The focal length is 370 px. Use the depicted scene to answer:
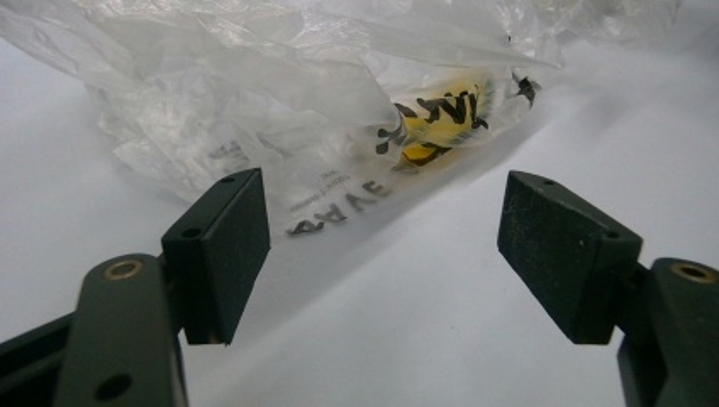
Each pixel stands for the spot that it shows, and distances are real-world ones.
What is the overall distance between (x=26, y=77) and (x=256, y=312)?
209mm

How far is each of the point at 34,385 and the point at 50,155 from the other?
175mm

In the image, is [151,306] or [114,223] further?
[114,223]

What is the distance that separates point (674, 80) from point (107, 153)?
41.5 cm

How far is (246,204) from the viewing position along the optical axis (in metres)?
0.093

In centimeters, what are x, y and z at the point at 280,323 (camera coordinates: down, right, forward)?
(4.9, -3.2, 15.1)

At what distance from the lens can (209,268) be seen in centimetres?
7.3

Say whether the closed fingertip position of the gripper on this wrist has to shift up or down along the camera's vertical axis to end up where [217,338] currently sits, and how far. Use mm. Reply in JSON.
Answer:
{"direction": "down", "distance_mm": 34}

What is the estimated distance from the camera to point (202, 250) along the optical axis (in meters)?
0.071

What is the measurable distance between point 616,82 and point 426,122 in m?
0.207

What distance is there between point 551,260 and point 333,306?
3.79 inches

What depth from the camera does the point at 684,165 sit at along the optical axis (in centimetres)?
24.1

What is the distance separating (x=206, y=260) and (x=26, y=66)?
250 millimetres

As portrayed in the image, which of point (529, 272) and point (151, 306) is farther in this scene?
point (529, 272)

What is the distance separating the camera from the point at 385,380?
0.143m

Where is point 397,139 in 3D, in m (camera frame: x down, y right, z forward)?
(-0.033, 0.019, 0.188)

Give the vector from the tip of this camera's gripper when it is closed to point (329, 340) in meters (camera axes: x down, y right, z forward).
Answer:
(0.060, -0.017, 0.042)

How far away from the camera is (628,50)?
324 mm

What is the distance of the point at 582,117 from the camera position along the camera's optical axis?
259mm

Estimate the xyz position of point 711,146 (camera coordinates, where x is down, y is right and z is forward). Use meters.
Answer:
(-0.040, 0.247, 0.257)

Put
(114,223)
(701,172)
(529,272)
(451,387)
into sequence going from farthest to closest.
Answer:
1. (701,172)
2. (114,223)
3. (451,387)
4. (529,272)

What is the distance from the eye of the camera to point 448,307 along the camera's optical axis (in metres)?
0.163

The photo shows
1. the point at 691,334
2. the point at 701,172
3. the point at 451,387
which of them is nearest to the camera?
the point at 691,334

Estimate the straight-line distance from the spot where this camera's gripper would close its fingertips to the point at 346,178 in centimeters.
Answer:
9.3

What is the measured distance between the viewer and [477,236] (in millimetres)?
188

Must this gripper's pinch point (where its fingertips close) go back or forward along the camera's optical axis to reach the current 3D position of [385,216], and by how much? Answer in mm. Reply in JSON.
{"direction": "forward", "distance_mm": 81}

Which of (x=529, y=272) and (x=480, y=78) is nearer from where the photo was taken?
(x=529, y=272)
